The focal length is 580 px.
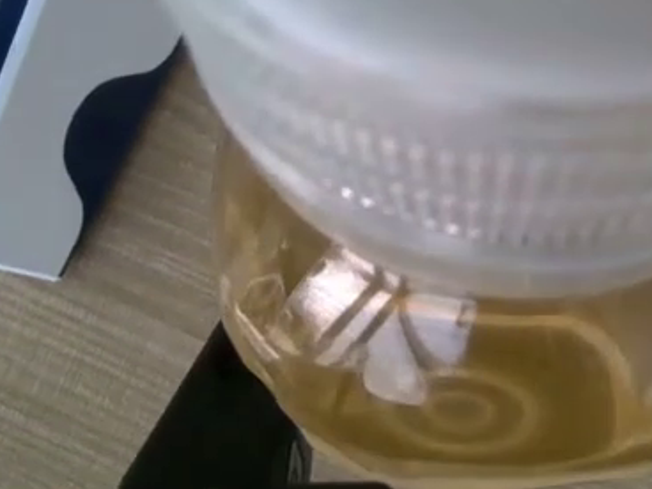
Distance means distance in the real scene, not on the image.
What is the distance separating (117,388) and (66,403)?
1.9 cm

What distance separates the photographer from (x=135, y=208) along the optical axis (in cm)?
21.7

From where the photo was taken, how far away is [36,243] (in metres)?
0.193

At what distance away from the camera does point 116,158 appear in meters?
0.203

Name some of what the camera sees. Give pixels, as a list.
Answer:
- bottle (509, 326)

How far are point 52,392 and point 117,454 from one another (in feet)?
0.107

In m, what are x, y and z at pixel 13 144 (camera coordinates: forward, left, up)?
(0.168, 0.082, 0.027)

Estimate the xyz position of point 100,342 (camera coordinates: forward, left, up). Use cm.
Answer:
(21.5, 7.7, -3.4)

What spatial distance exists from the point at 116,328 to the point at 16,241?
45 millimetres

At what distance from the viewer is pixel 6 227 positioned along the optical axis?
18.0 centimetres

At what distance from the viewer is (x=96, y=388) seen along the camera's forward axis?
0.213 m

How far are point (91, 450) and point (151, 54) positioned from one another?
0.438ft

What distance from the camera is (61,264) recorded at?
0.678 feet

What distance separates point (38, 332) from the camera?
22.1 centimetres

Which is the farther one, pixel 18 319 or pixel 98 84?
pixel 18 319

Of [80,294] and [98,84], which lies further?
[80,294]

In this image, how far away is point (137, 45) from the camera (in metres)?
0.186
